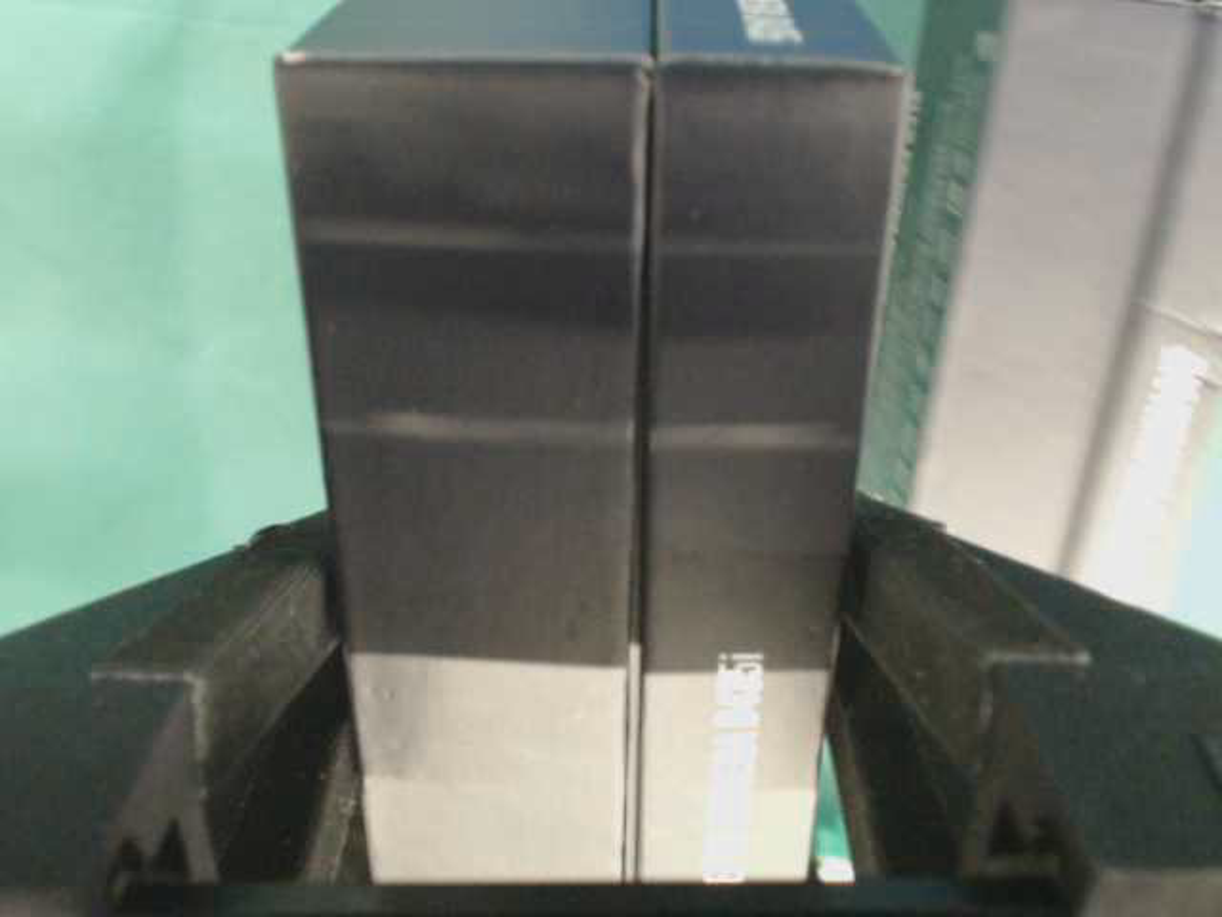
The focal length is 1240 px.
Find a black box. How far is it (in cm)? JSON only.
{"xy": [464, 134], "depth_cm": 9.6}
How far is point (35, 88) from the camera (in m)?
0.315
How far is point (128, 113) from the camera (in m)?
0.316
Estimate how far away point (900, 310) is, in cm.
26.8
